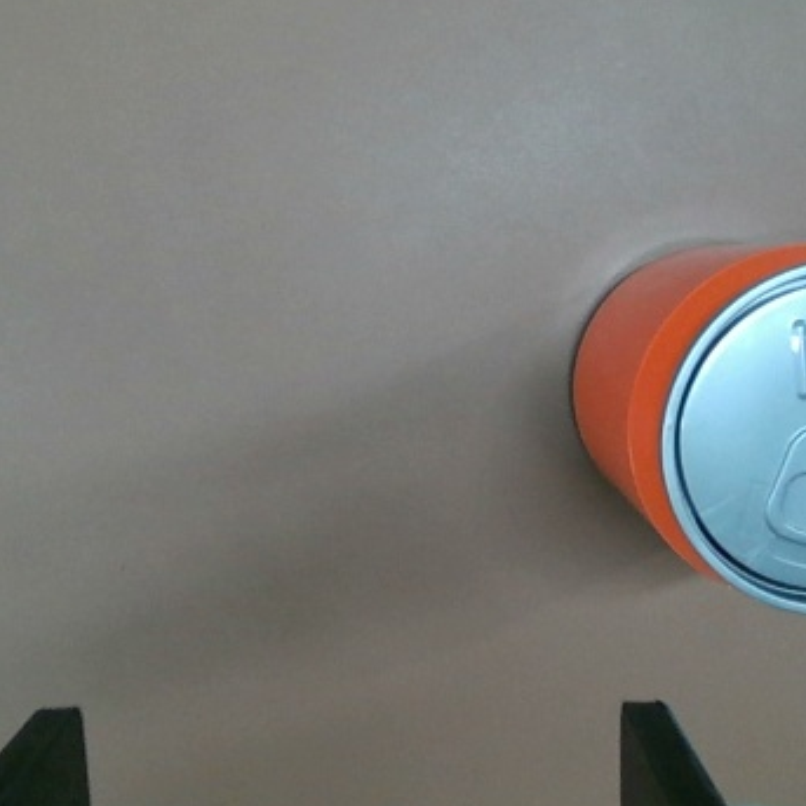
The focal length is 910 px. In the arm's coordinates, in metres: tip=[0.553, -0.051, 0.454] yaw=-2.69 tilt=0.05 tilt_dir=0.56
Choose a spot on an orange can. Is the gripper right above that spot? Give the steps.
Orange can: at (656, 419)
Going straight down, the gripper lands at: (424, 392)
Offset right in the picture ≈ 0.114 m
Offset up in the picture ≈ 0.011 m, ignoring height (the point only appears below the landing spot because of the viewpoint)
Picture right, in the arm's axes = (cos(yaw), sin(yaw)) = (cos(-2.69), sin(-2.69)) = (-0.900, -0.436)
Picture up, in the arm's axes = (-sin(yaw), cos(yaw)) = (0.436, -0.900)
Move = offset right × picture right + offset up × picture up = 0.114 × (-0.900, -0.436) + 0.011 × (0.436, -0.900) = (-0.098, -0.060) m
Target = tip + move = (0.553, -0.051) + (-0.098, -0.060) = (0.455, -0.111) m
Distance to move = √((-0.098)² + (-0.060)²) = 0.115 m
Lined up (within 0.02 m)? 0.115 ≥ 0.02, so no
